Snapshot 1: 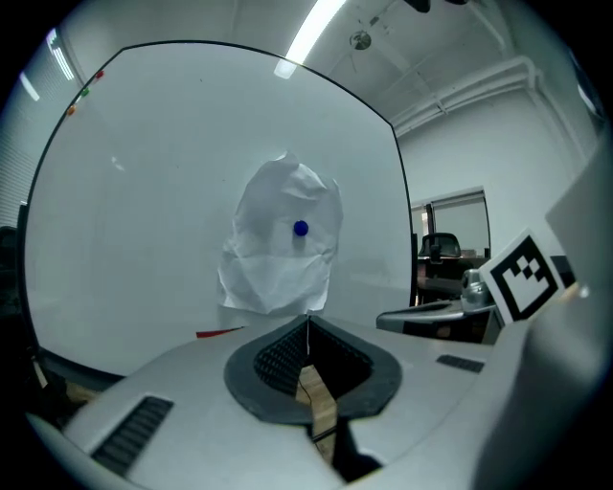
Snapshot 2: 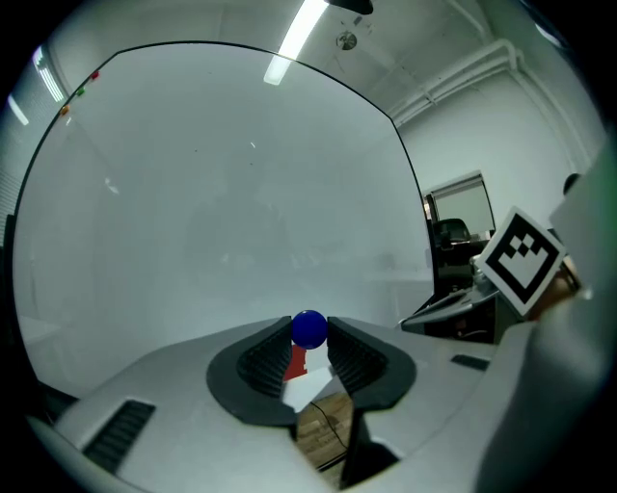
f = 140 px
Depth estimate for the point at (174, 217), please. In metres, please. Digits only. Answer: 0.137
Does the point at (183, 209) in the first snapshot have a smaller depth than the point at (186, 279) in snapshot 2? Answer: No.
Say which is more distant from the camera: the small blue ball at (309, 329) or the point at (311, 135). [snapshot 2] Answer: point at (311, 135)
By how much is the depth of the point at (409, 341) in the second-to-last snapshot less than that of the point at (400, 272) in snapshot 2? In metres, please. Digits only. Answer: 0.281
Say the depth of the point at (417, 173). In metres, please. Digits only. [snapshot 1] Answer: 1.774
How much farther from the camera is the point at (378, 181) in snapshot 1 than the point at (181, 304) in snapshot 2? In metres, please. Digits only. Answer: 0.294
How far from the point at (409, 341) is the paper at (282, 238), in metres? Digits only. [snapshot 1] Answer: 0.228
